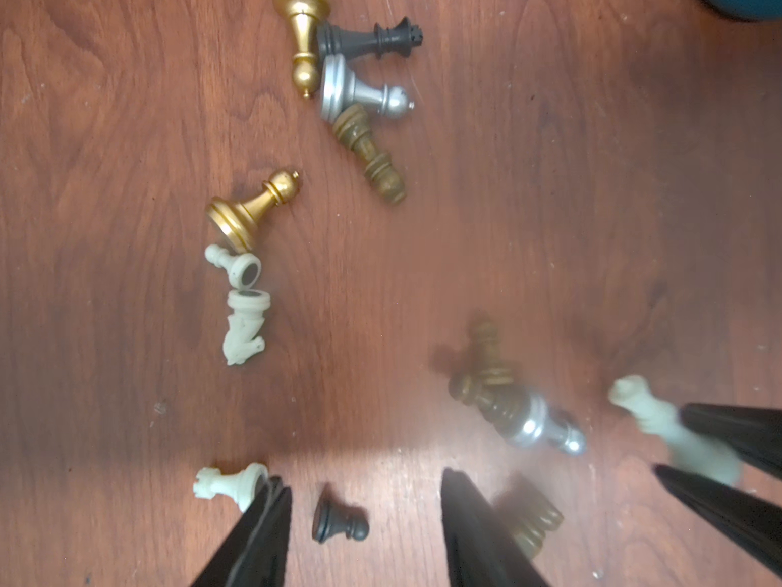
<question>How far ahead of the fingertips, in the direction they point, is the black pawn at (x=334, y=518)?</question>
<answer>About 2.6 centimeters</answer>
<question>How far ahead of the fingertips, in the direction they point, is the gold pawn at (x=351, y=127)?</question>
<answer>About 10.0 centimeters</answer>
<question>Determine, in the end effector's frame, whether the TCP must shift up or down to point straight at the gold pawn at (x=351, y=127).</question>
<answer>Up</answer>
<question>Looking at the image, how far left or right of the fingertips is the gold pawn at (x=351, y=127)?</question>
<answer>Left: 0.9 centimeters</answer>
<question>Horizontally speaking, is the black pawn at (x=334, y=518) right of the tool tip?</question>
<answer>No</answer>
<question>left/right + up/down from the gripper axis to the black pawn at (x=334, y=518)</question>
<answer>Left: 1.6 centimeters, down: 6.1 centimeters</answer>
